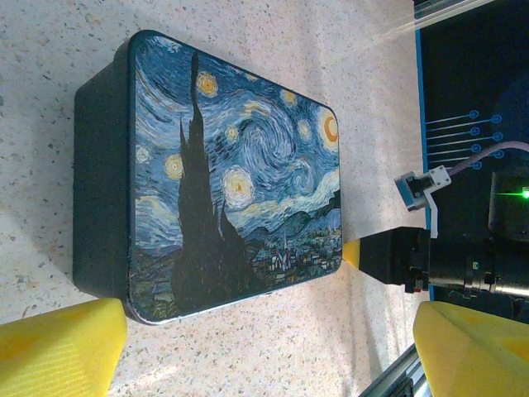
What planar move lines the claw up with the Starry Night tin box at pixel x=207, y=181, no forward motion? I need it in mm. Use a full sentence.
In the wrist camera view, aligning the jaws with the Starry Night tin box at pixel x=207, y=181 takes a move of 31mm to the left and 8mm up.
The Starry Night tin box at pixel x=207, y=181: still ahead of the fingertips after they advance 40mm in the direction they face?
yep
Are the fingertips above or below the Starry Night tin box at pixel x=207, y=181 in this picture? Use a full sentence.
The fingertips appear below the Starry Night tin box at pixel x=207, y=181 in the picture.
